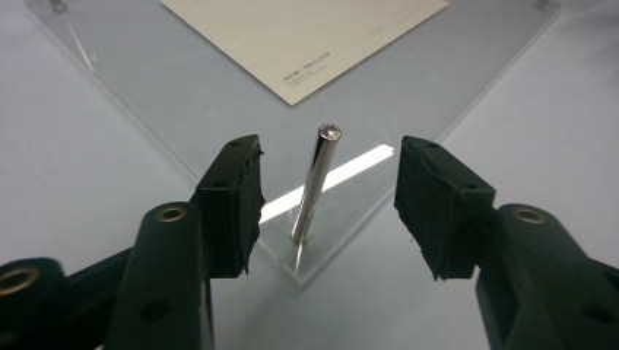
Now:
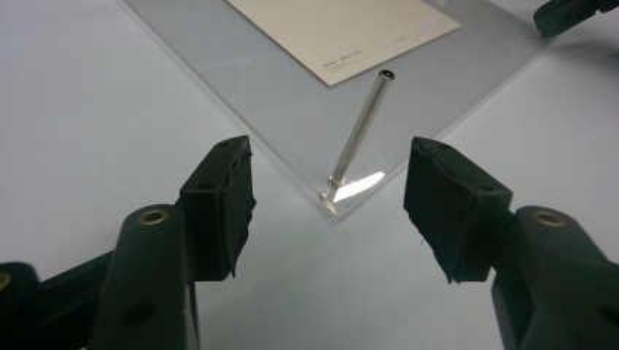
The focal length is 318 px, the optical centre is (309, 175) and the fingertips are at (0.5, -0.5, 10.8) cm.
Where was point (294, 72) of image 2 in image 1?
[248, 92]
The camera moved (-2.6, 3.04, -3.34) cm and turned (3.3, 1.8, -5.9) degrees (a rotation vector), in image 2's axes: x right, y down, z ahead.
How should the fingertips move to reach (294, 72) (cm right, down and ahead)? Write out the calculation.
In image 1: (248, 92)
Lens distortion: small
With the camera's turn undone = (248, 92) rotated by (-3.3, -1.8, 5.9) degrees = (246, 105)
Disparity in x = 246 - 294 = -48 px
Pixels from centre = 246 - 309 = -63 px
Depth = (focal length × move right - pixels from centre × move ahead) / disparity = (318 × (-2.6) - (-63) × (-3.34)) / (-48) = (-826.8 - 210.42) / (-48) = -1037.22 / (-48) = 21.6 cm
Right of the camera = (x - centre x) × depth / focal length = (294 - 309) × 21.6 / 318 = -1.0 cm
Down from the camera = (y - centre y) × depth / focal length = (72 - 175) × 21.6 / 318 = -7.0 cm
From the fingertips = (right, down, depth) - fingertips = (-1.0, -7.0, 21.6) - (0.5, -0.5, 10.8) = (-1.5, -6.5, 10.8) cm
If I closed now, would that point be between the fingertips? no
